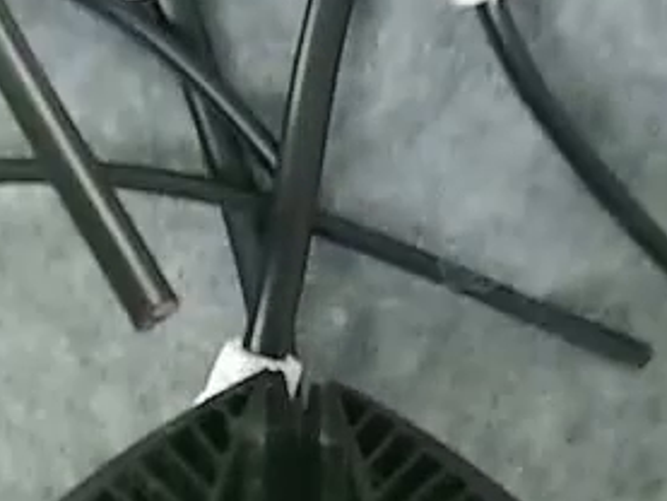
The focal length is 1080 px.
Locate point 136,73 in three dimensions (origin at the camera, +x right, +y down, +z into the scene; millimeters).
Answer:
(-25, -22, 138)

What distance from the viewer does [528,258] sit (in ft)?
0.462

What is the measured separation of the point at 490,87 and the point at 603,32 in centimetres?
1.7

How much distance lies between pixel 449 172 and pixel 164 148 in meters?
0.036

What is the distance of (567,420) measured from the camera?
143mm

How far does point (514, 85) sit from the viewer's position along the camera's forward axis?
137mm

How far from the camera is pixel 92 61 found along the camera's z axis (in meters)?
0.137

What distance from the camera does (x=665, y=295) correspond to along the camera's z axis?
142 millimetres

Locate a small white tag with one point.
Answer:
[244,372]

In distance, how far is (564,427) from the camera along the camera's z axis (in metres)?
0.143

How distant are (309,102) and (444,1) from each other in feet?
0.075

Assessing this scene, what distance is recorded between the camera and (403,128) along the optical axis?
13.9 centimetres

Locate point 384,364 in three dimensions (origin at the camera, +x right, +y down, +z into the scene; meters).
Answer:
(0.007, 0.015, 0.141)

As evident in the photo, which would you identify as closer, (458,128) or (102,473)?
(102,473)

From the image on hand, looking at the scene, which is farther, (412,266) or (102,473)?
(412,266)

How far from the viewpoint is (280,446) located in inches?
4.71

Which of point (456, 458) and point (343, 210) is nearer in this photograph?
point (456, 458)

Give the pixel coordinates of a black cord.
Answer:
(323, 90)
